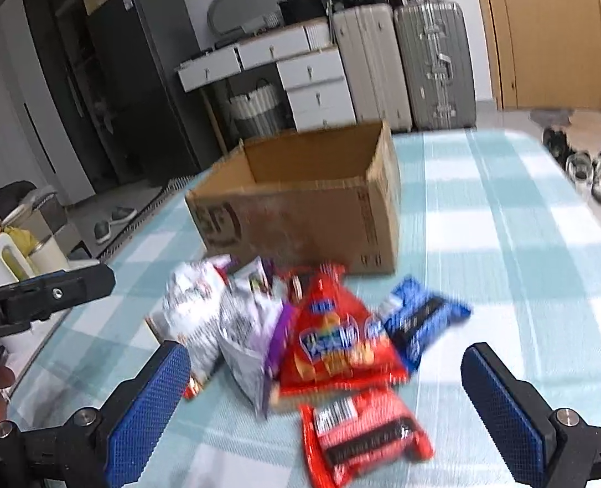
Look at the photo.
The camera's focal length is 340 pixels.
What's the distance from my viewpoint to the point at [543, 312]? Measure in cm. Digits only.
21.7
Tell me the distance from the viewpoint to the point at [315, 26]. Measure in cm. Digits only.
150.7
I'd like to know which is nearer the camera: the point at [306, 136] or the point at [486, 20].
point at [306, 136]
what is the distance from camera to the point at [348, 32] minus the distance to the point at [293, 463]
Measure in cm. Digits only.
126.2
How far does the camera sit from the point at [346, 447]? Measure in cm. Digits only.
16.6
